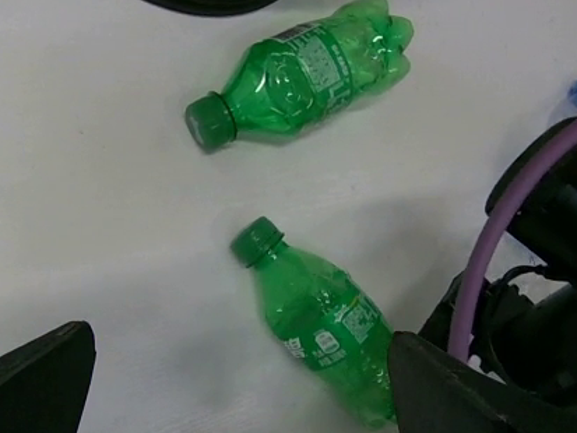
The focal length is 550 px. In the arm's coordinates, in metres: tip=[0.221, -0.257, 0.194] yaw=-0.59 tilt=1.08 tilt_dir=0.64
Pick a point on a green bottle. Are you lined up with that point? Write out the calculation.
Green bottle: pixel (302, 74)
Where the gripper would land if lowered straight down: (74, 336)
Error right in the image ≈ 0.111 m
Error up in the image ≈ 0.155 m
Image right, in the arm's axes = (cos(yaw), sin(yaw)) = (cos(-0.59), sin(-0.59)) = (0.831, -0.556)
Image up, in the arm's axes = (-sin(yaw), cos(yaw)) = (0.556, 0.831)
Move = error right * image right + error up * image up = 0.111 * (0.831, -0.556) + 0.155 * (0.556, 0.831) = (0.178, 0.067) m
Target = tip + move = (0.221, -0.257) + (0.178, 0.067) = (0.399, -0.190) m
Distance to move = sqrt(0.178^2 + 0.067^2) = 0.190 m
Lined up (within 0.02 m)? 0.190 >= 0.02, so no
